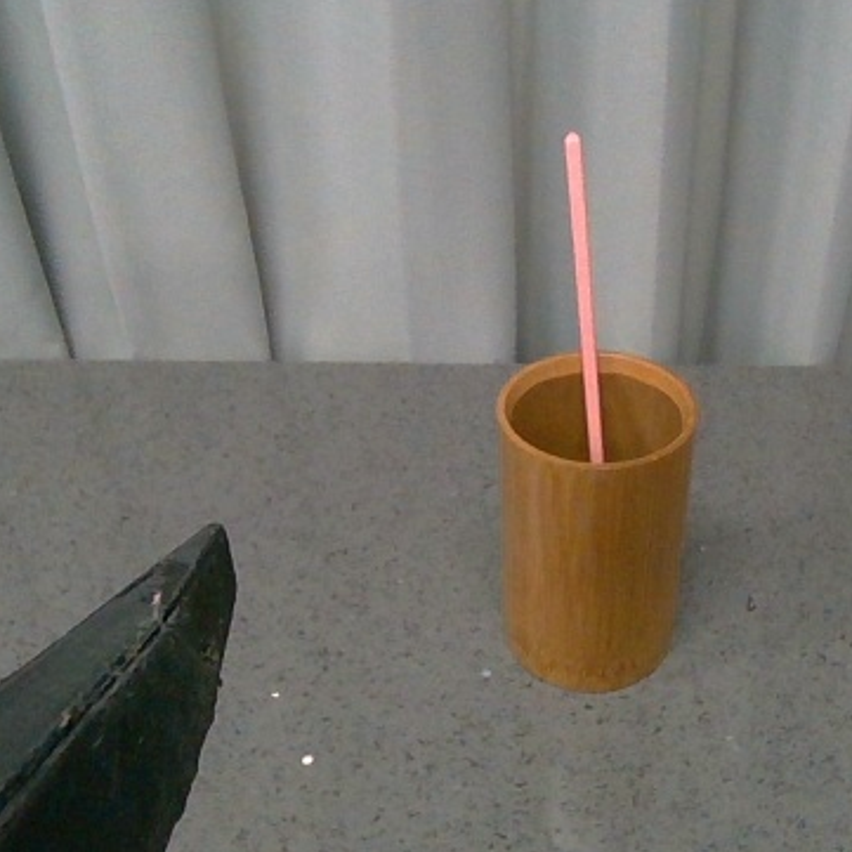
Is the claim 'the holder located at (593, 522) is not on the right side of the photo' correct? No
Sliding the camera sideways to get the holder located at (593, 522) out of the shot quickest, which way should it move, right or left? Left
